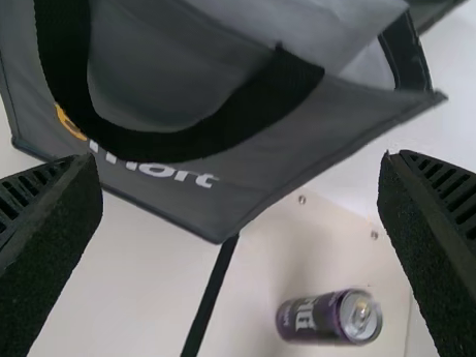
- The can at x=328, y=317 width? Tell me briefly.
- The can at x=328, y=317 has a width of 5.6 cm.
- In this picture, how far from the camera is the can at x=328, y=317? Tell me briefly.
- Along the camera's viewing axis, the can at x=328, y=317 is 43.1 cm out.
